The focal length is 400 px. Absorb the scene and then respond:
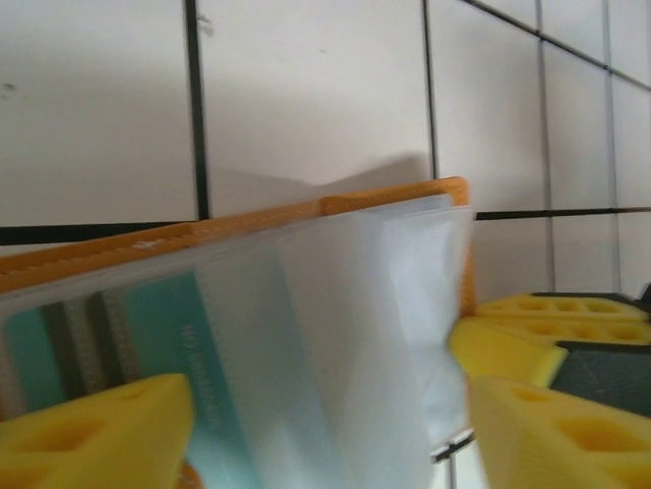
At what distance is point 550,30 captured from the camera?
23.1cm

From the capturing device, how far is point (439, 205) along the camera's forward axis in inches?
6.36

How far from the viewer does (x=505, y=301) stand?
16.9cm

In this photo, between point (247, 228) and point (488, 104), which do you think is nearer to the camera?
point (247, 228)

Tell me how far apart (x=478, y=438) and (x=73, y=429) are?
0.083 metres

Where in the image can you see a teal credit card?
(153, 346)

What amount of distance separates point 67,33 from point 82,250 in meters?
0.050

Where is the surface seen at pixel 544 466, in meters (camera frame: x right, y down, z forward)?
(0.036, 0.035, 0.064)

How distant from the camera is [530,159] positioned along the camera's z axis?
0.215 metres

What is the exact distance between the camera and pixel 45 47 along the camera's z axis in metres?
0.089

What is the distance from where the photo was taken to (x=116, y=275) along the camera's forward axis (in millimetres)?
91

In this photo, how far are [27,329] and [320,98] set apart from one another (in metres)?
0.103

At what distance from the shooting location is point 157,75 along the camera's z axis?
0.103 meters

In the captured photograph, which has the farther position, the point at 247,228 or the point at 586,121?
the point at 586,121

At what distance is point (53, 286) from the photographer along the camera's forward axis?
8.6 cm

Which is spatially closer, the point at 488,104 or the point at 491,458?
the point at 491,458

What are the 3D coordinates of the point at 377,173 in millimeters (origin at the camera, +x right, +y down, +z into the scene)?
(20, -27, 148)

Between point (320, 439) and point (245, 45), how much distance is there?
11.8 cm
